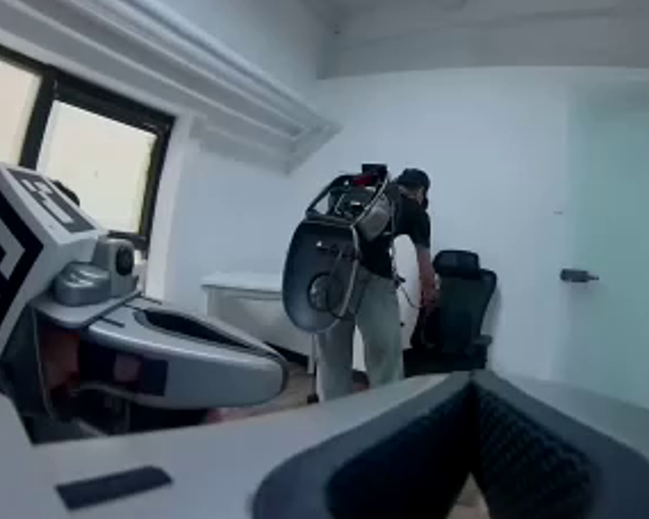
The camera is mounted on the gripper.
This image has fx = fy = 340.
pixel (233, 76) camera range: 2.106 m
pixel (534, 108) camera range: 1.711 m
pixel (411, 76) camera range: 2.269 m
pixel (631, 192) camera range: 1.363 m
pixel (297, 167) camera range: 2.921 m
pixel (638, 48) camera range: 1.278 m
